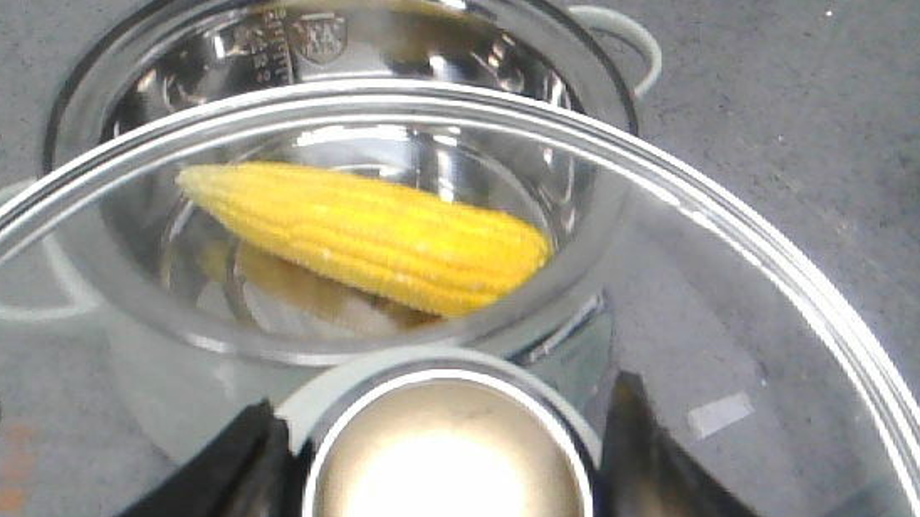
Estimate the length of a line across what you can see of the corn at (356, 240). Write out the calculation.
Physical size ≈ 4.5 cm
Endpoints: (346, 282), (373, 179)
Apparent size = √((373 - 346)² + (282 - 179)²) = 106 px
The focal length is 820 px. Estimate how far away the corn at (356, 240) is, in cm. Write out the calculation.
Depth = focal length · physical size / apparent size = 820 · 4.5 / 106 = 34.8 cm
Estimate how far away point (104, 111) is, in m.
0.340
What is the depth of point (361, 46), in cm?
42.6
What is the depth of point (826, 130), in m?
0.546
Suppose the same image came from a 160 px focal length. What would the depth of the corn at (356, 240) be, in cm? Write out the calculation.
Depth = focal length · physical size / apparent size = 160 · 4.5 / 106 = 6.8 cm
